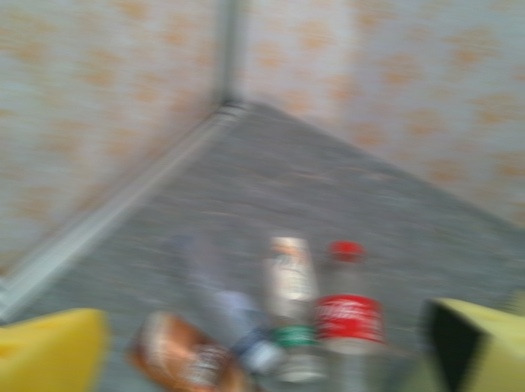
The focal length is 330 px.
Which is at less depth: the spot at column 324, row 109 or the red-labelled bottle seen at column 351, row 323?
the red-labelled bottle seen at column 351, row 323
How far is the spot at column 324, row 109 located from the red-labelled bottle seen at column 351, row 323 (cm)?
approximately 38.6cm
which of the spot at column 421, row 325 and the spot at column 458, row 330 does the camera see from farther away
the spot at column 421, row 325
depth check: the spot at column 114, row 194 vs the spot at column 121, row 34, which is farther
the spot at column 114, row 194
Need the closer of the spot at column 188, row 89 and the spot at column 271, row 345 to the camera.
the spot at column 271, row 345
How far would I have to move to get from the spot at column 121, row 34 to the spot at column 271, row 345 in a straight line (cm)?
approximately 40.5cm
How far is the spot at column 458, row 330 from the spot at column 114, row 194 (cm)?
approximately 52.9cm
